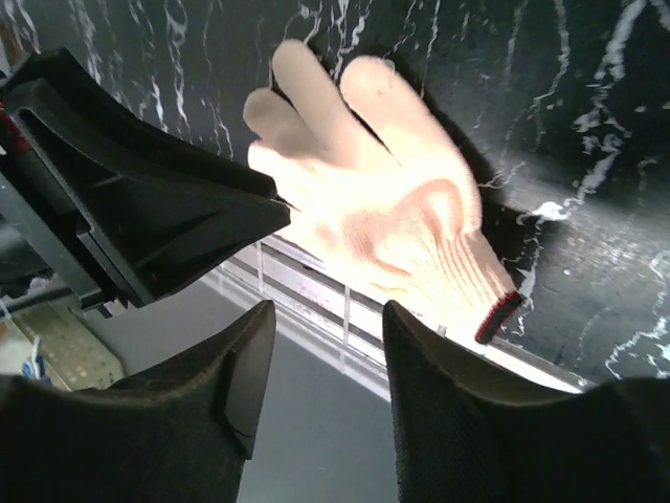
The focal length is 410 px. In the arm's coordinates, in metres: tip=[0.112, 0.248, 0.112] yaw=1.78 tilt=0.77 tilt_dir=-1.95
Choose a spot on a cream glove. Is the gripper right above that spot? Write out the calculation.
Cream glove: at (387, 204)
Where the gripper would land: (430, 240)
Offset right in the image ≈ -0.035 m
Offset up in the image ≈ 0.006 m
Image right, in the arm's axes = (cos(yaw), sin(yaw)) = (cos(1.78), sin(1.78)) = (-0.208, 0.978)
Image up, in the arm's axes = (-sin(yaw), cos(yaw)) = (-0.978, -0.208)
Move = offset right × image right + offset up × image up = -0.035 × (-0.208, 0.978) + 0.006 × (-0.978, -0.208) = (0.001, -0.035) m
New position = tip + move = (0.112, 0.248) + (0.001, -0.035) = (0.113, 0.213) m
Length of the move = √(0.001² + (-0.035)²) = 0.035 m
Lined up (within 0.02 m)? 0.035 ≥ 0.02, so no
